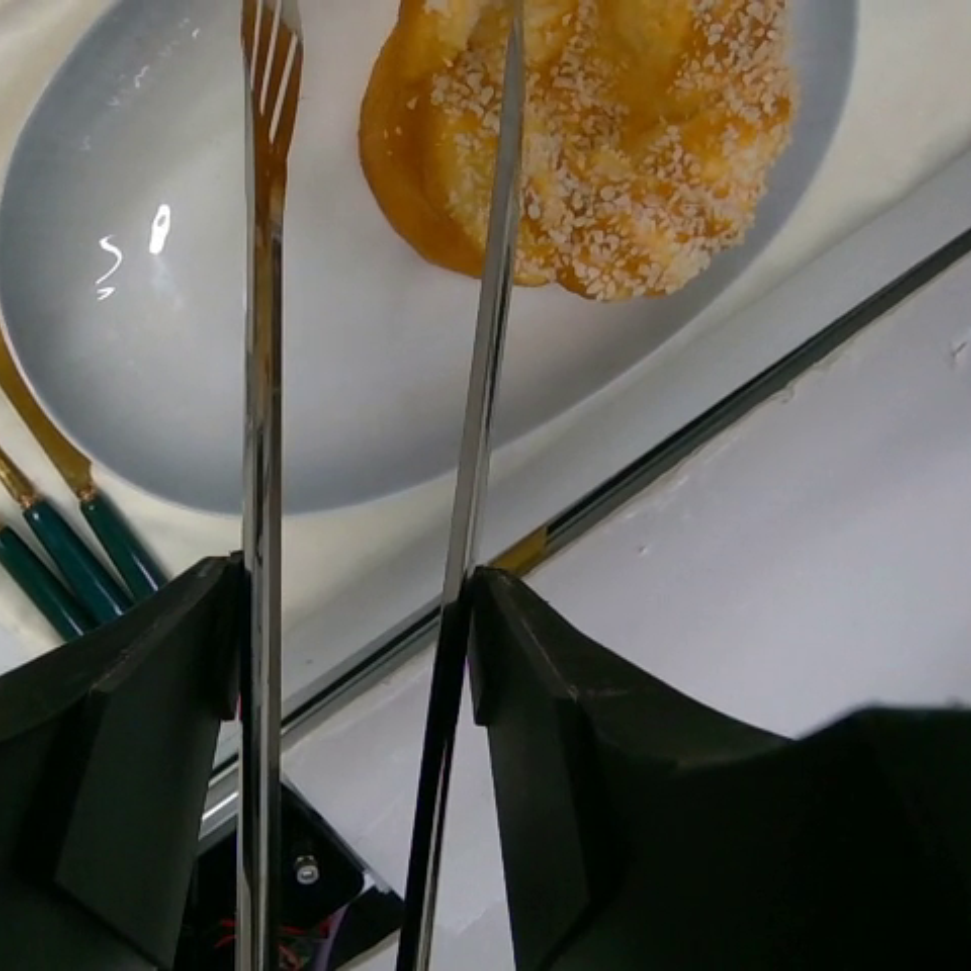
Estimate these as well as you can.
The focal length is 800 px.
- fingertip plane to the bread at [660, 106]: 14.8 cm.
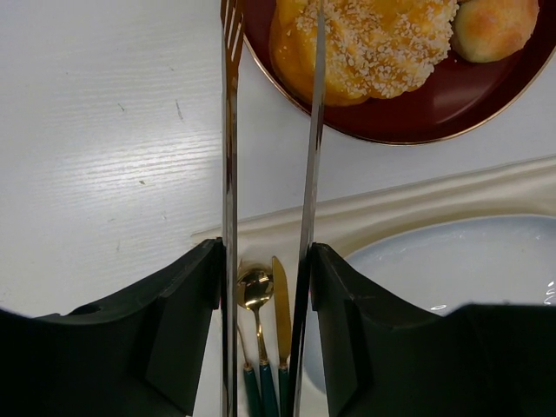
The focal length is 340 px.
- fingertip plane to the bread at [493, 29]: 19.9 cm.
